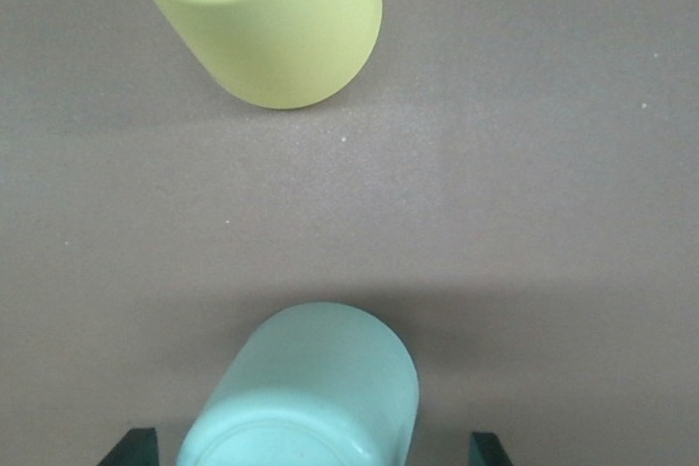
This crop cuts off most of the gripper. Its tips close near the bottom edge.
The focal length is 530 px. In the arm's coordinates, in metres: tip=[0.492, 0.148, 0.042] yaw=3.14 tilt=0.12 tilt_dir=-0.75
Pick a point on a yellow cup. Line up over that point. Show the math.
Yellow cup: pixel (273, 4)
Spot straight below the gripper: (319, 446)
Error right in the picture ≈ -0.005 m
Error up in the picture ≈ 0.125 m
Picture right, in the arm's axes = (cos(yaw), sin(yaw)) = (cos(3.14), sin(3.14)) = (-1.000, 0.002)
Picture up, in the arm's axes = (-sin(yaw), cos(yaw)) = (-0.002, -1.000)
Move = error right * picture right + error up * picture up = -0.005 * (-1.000, 0.002) + 0.125 * (-0.002, -1.000) = (0.005, -0.125) m
Goal = tip + move = (0.492, 0.148) + (0.005, -0.125) = (0.497, 0.023) m
Distance to move = sqrt(0.005^2 + (-0.125)^2) = 0.125 m
Already lined up (within 0.02 m)? 0.125 >= 0.02, so no
